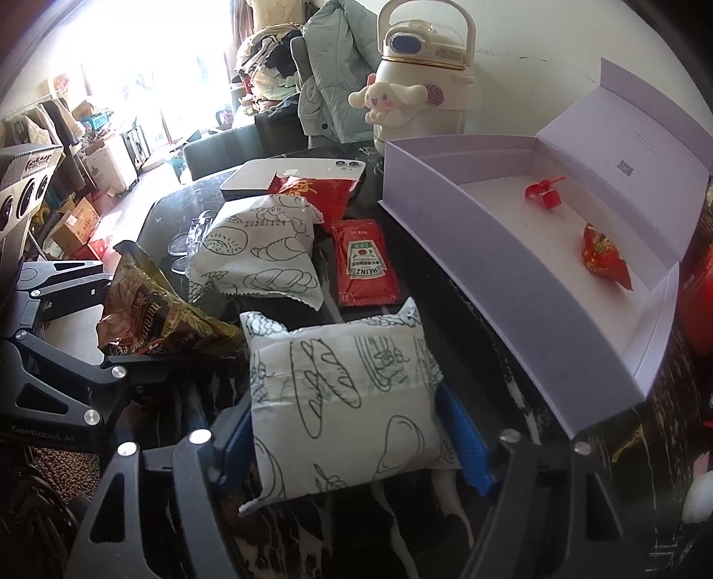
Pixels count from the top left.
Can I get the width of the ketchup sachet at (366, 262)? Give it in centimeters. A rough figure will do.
3 cm
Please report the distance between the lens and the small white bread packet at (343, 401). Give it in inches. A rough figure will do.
3 in
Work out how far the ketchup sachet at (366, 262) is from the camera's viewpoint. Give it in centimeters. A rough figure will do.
17 cm
